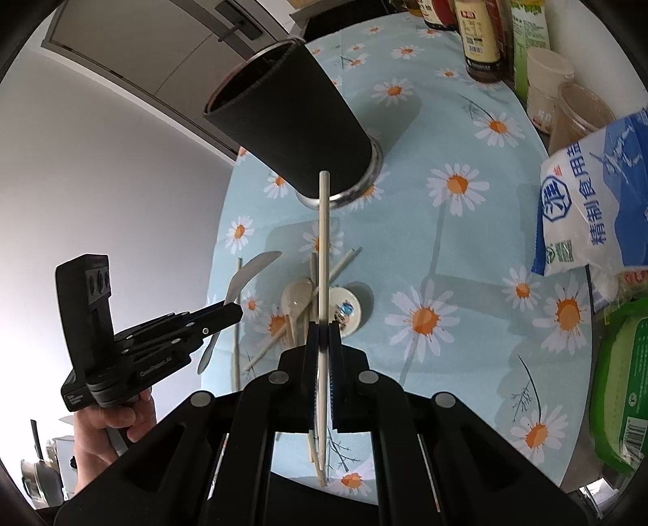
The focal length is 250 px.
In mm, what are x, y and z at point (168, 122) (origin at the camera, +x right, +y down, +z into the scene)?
(-995, -945, 1182)

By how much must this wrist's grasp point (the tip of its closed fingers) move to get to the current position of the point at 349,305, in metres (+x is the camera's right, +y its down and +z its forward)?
(0.024, -0.002, 0.095)

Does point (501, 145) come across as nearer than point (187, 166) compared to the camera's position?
Yes

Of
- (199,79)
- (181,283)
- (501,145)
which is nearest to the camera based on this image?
(501,145)

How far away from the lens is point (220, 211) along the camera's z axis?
1.634 meters

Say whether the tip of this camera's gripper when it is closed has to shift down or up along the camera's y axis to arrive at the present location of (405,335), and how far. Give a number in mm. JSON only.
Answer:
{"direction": "down", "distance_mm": 21}

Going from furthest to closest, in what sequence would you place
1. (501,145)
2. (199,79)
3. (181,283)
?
(181,283), (199,79), (501,145)

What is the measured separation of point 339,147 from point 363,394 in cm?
20.5

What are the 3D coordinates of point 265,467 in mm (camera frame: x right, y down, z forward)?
(-13, 48, 44)

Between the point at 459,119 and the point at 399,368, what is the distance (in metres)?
0.273

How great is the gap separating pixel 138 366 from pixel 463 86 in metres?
0.440

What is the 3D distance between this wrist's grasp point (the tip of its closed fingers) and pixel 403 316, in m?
0.102

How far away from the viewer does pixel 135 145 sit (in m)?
1.018

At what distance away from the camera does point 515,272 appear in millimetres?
160

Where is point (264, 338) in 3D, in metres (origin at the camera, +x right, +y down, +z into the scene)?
(-0.066, 0.081, 0.274)

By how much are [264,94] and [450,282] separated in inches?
8.07

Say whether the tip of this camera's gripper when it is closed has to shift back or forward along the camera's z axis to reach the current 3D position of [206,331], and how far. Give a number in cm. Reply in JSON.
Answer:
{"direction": "forward", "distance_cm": 5.3}

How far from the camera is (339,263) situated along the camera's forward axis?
250mm

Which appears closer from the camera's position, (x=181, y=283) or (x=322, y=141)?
(x=322, y=141)

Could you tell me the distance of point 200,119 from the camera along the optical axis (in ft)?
4.024

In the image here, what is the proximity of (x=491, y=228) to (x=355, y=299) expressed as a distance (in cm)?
13.8

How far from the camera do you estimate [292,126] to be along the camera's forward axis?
0.172 metres

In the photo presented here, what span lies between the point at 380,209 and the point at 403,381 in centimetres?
16.4

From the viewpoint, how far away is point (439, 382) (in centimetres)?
17.2

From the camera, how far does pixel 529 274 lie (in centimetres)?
15.3

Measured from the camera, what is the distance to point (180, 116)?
1.166m
